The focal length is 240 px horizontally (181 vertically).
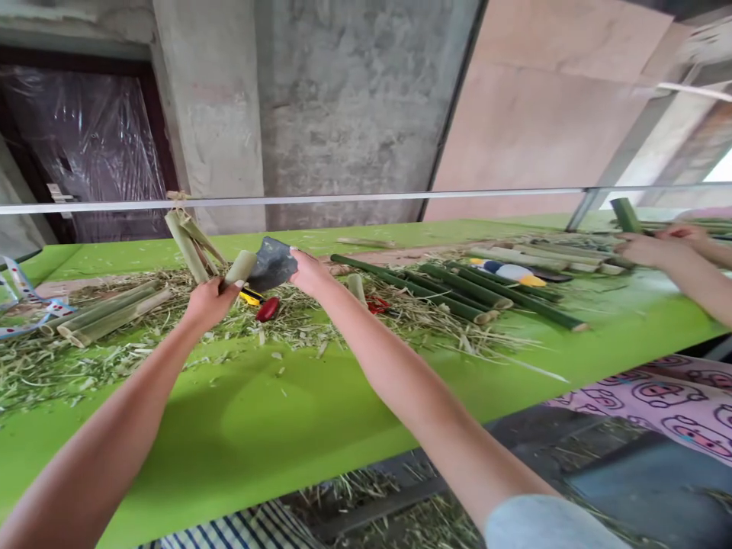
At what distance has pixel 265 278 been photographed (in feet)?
1.317

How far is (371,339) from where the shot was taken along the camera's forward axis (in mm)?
324

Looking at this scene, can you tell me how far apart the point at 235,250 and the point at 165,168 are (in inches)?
54.60

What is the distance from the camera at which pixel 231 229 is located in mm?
1705

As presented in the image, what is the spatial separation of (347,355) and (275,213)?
2.226m

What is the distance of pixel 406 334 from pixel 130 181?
87.60 inches

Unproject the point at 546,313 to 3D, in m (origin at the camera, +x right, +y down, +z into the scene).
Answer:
(0.310, 0.096, 0.604)

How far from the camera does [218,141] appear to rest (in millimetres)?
1272

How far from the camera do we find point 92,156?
3.645ft

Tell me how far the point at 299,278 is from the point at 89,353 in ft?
1.208

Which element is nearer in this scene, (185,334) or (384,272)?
(185,334)

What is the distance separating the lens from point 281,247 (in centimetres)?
42.7

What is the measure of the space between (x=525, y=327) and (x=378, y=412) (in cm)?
34.9

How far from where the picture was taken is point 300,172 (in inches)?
86.59

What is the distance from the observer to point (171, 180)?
57.05 inches

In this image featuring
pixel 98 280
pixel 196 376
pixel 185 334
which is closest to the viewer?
pixel 185 334

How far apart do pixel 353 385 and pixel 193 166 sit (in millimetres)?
1812

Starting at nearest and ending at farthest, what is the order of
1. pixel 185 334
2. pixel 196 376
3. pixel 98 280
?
pixel 185 334, pixel 196 376, pixel 98 280

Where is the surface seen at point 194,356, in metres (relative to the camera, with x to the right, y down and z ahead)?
(-0.244, 0.166, 0.301)

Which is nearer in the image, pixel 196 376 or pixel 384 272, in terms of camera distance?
pixel 196 376

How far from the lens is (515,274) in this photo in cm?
78.0

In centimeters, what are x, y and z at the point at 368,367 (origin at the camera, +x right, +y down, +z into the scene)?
(0.1, 15.1, 31.7)
